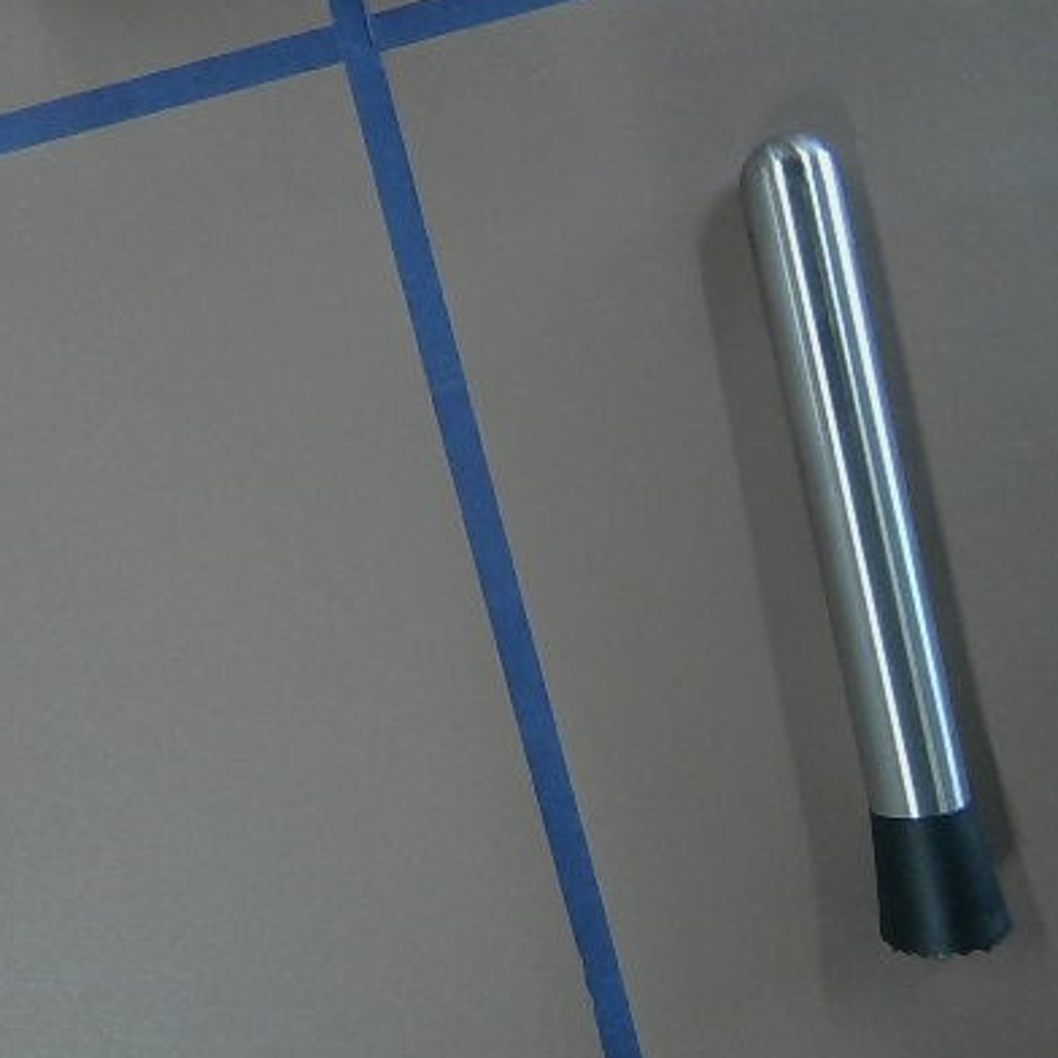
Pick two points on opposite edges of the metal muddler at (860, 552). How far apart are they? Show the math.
Actual span: about 21.1 cm
Edges: (767, 144), (951, 952)
Apparent span = sqrt((951 - 767)^2 + (952 - 144)^2) = 829 px
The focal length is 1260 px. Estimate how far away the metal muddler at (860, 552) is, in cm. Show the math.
Distance = focal length * actual span / apparent span = 1260 * 21.1 / 829 = 32.1 cm
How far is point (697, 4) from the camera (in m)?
0.326
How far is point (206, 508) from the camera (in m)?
0.334
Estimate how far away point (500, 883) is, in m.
0.340
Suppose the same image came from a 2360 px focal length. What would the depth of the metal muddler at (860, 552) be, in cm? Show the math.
Distance = focal length * actual span / apparent span = 2360 * 21.1 / 829 = 60.1 cm
